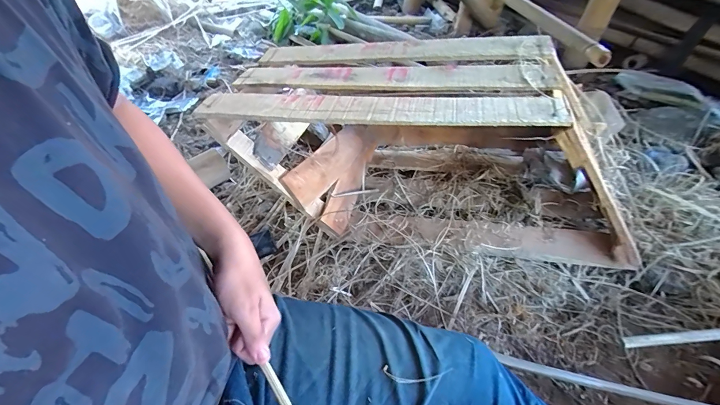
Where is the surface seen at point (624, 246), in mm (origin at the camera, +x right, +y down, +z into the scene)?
(483, 81, 622)

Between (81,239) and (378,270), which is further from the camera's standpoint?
(378,270)

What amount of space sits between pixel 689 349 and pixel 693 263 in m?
0.158

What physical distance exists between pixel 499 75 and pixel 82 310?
655 millimetres

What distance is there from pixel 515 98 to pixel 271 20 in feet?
5.426

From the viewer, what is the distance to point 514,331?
0.640 meters

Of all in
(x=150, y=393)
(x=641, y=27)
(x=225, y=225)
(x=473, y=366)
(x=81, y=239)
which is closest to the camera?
(x=81, y=239)

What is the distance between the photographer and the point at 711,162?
38.26 inches

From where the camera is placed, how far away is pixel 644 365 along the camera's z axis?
598mm

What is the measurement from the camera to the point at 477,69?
64.0 centimetres

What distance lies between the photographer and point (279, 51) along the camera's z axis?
792 millimetres

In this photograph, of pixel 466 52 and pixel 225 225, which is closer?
pixel 225 225

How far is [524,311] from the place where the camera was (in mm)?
659

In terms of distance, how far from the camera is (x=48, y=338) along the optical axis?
17.2 centimetres

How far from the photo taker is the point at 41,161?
0.575ft

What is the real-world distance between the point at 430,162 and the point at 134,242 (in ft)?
2.486

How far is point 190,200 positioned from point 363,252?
0.433 metres

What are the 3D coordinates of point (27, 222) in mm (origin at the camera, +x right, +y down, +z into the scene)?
(-164, 10, 169)

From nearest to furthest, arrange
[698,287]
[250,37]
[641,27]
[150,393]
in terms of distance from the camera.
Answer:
[150,393]
[698,287]
[641,27]
[250,37]

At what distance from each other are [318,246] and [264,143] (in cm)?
25.0

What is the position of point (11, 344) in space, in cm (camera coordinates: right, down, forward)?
(-16.2, 6.6, 15.9)

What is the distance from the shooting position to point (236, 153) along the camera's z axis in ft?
2.106
